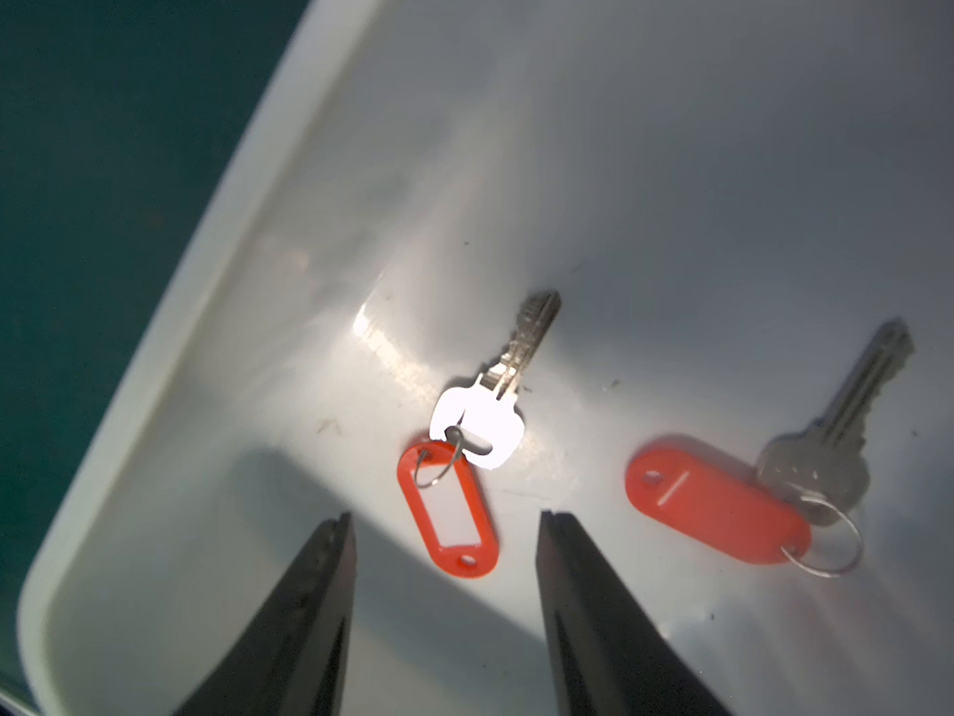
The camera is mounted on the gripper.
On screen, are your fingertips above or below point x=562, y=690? In the camera image, the fingertips are above point x=562, y=690.
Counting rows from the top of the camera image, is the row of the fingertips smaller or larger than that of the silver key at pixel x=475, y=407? The row number is larger for the fingertips.
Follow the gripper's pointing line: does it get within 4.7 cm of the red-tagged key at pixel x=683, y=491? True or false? False.
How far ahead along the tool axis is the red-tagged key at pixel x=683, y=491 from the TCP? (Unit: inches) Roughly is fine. The along-axis distance from the fingertips to the red-tagged key at pixel x=683, y=491 works out to 1 in.
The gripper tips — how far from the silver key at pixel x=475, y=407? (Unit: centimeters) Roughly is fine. The silver key at pixel x=475, y=407 lies roughly 4 cm from the fingertips.
